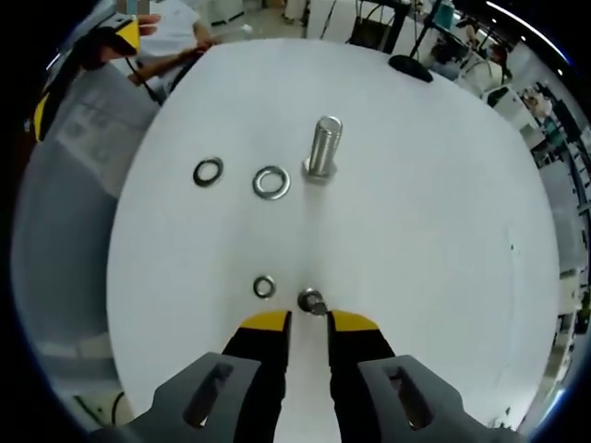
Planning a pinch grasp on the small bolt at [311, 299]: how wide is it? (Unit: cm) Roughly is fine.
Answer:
2 centimetres
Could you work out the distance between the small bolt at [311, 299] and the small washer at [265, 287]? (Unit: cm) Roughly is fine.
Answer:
4 centimetres
